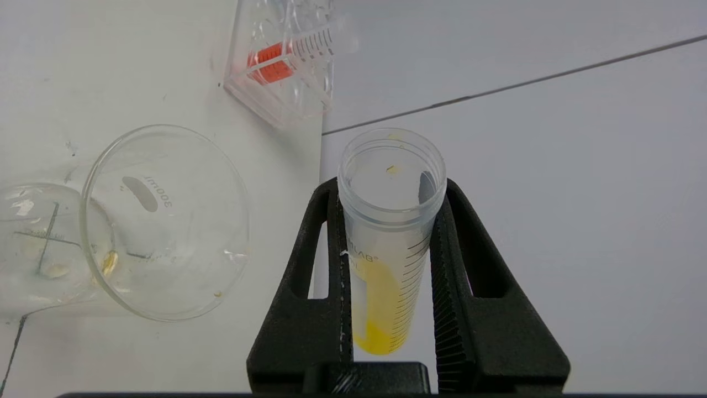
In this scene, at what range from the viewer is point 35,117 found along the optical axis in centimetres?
19.2

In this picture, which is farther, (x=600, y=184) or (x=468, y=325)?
(x=600, y=184)

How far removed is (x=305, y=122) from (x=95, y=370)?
334mm

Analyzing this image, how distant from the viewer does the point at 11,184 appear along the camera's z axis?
0.179m

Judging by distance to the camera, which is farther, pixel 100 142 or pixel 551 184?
pixel 551 184

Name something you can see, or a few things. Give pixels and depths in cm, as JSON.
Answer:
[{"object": "yellow tube", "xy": [386, 242], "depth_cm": 11.2}]

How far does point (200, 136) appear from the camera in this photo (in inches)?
11.69

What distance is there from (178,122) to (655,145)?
1.338ft

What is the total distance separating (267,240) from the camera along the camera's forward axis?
1.165 feet

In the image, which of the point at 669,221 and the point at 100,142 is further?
the point at 669,221

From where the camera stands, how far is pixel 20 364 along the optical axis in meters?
0.173

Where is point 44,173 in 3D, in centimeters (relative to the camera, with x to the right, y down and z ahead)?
(-16.8, -1.6, 19.2)

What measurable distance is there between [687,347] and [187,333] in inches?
14.69

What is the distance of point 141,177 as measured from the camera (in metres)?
0.238

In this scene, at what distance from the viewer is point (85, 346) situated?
198mm

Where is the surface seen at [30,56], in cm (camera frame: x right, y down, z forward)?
(-17.8, -8.0, 19.5)

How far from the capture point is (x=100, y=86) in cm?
22.6

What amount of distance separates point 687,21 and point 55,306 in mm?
542
